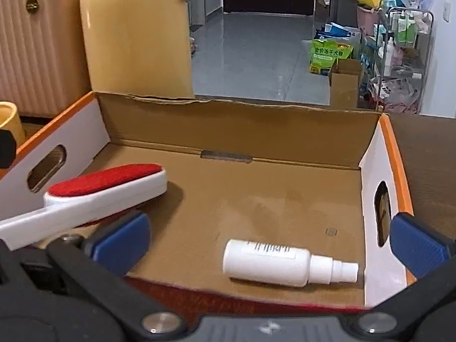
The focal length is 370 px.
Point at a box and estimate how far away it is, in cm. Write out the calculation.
Position in the image: (345, 73)
Endpoints: (329, 81), (359, 85)
Size in the image = sqrt((359 - 329)^2 + (85 - 81)^2) = 30 px
Real size: about 17.2 cm
Distance from the camera = focal length * real size / size in the image = 370 * 17.2 / 30 = 212.1 cm
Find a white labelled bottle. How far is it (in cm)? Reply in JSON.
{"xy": [246, 261], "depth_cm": 24.9}
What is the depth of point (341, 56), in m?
2.597
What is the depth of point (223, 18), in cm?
445.7
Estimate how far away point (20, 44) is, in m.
0.406
